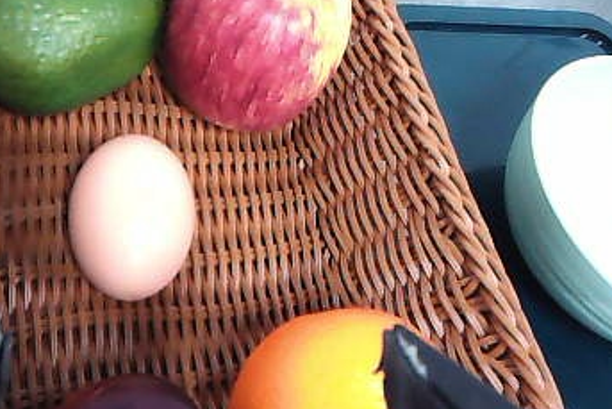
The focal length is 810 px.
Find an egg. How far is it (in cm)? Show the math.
Pixel: (131, 199)
Edge pixels: (132, 136), (132, 299)
Span in pixels = 299 - 136 = 163 px
Physical span: about 5.7 cm
Depth = focal length * physical span / span in pixels = 810 * 5.7 / 163 = 28.3 cm
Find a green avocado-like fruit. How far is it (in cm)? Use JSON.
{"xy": [66, 29], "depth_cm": 28.3}
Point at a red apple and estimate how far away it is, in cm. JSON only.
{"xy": [257, 34], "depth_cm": 29.1}
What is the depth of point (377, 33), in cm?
33.0
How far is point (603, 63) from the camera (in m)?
0.367
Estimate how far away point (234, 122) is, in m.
0.322
